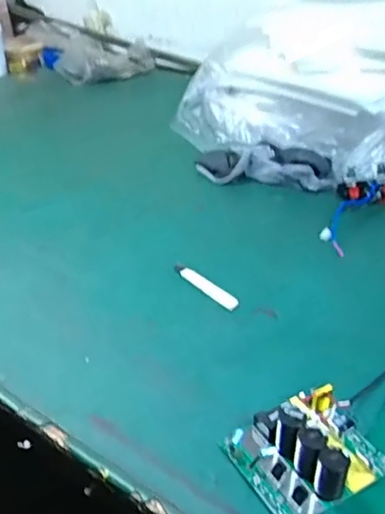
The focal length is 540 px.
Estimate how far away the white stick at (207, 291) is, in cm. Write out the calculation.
Edge pixels: (176, 267), (237, 307)
Actual size ≈ 11.0 cm
Size in the image = √((237 − 176)² + (307 − 267)²) = 73 px
Distance = focal length × actual size ÷ size in the image = 540 × 11.0 ÷ 73 = 81.4 cm
